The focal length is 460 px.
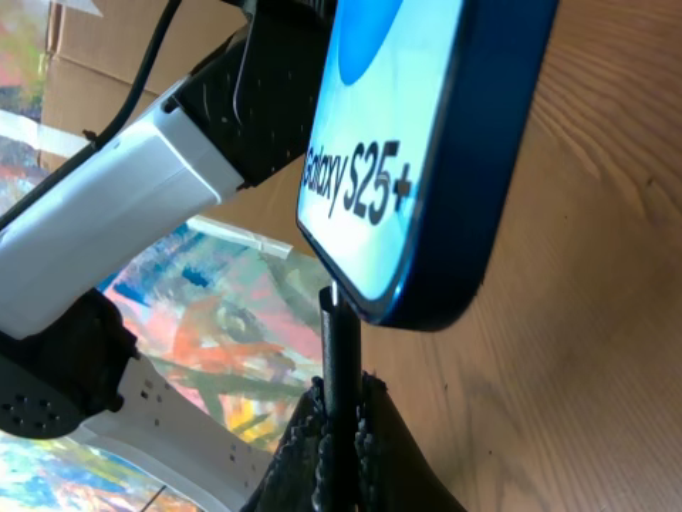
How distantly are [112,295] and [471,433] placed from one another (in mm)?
875

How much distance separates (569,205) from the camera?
409 millimetres

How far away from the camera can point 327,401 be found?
0.084 meters

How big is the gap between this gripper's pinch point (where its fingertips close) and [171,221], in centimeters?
17.9

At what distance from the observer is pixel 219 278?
1019mm

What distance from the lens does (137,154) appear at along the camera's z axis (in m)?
0.221

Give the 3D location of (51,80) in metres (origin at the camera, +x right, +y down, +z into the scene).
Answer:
(-0.498, -0.302, 0.775)

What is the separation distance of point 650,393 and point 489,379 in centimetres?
15.4

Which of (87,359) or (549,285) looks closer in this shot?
(87,359)

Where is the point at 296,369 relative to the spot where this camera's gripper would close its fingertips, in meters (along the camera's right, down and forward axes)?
(-0.113, 0.256, 1.091)

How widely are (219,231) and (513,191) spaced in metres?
0.626

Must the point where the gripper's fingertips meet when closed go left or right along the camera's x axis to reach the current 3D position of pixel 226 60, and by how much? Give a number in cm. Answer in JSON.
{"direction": "left", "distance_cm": 4.8}

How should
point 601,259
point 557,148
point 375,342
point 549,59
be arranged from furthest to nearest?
point 375,342, point 549,59, point 557,148, point 601,259

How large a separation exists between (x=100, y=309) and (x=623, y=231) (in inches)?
15.34

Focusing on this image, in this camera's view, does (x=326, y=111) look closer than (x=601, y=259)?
Yes

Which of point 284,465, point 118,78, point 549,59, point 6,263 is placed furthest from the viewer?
point 118,78

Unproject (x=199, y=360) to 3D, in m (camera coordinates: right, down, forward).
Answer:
(-0.355, 0.262, 1.149)

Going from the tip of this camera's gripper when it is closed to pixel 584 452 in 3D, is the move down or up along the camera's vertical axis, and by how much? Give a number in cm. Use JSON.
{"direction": "down", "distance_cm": 10.1}

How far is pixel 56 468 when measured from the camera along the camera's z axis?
1.419 meters

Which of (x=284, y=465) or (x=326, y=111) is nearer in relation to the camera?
(x=284, y=465)

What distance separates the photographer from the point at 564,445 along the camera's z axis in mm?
336

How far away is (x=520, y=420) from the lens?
38.2cm

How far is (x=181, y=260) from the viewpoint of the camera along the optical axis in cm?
98.9

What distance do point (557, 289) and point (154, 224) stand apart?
321mm

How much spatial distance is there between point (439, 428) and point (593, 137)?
1.031ft

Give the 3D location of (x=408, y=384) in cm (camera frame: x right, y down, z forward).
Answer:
(8.1, 15.6, 56.2)

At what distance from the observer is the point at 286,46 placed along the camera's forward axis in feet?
0.619
